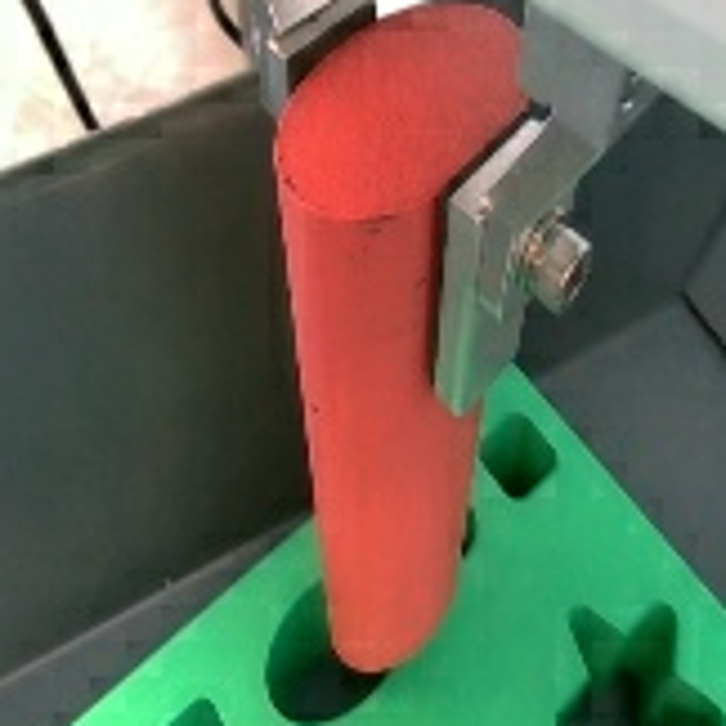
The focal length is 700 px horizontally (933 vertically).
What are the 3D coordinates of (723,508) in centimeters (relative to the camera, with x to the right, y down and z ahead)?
(16.8, 5.1, 32.2)

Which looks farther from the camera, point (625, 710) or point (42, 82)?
point (42, 82)

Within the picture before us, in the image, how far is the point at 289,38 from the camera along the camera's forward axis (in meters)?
0.133

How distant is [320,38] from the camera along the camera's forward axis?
0.437 ft

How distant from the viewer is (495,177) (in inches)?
4.36

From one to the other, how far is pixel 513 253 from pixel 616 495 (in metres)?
0.183

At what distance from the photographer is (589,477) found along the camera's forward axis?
27.4 cm

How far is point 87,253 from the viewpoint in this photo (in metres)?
0.245

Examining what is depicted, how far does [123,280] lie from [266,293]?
54 mm

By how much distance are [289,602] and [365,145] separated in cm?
16.4

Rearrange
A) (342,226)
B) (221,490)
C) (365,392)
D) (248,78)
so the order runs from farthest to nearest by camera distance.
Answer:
(221,490) → (248,78) → (365,392) → (342,226)

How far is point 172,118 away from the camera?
0.242 metres

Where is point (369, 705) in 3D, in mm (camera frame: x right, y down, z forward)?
(2, 88, 233)

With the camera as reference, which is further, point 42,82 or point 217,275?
point 42,82

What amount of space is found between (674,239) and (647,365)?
0.050 meters

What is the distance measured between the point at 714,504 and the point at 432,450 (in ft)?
0.738

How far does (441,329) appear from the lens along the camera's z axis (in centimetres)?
13.2

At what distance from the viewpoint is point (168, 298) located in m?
0.263

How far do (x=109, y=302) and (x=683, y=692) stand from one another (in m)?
0.229

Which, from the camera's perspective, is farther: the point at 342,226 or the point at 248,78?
the point at 248,78

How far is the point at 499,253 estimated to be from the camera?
0.111 m

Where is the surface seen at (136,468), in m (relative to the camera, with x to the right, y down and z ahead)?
(-0.092, 0.032, 0.283)

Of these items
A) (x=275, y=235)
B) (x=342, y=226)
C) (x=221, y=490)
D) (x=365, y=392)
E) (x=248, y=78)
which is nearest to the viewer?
(x=342, y=226)
